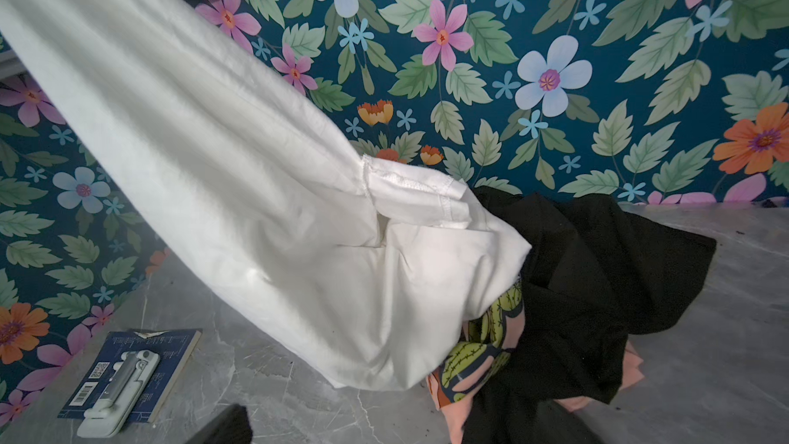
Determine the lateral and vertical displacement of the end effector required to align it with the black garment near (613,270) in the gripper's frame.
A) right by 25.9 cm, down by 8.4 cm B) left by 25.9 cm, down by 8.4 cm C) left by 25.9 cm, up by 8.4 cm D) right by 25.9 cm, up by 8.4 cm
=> A) right by 25.9 cm, down by 8.4 cm
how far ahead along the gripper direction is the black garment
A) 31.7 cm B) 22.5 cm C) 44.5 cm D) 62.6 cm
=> B) 22.5 cm
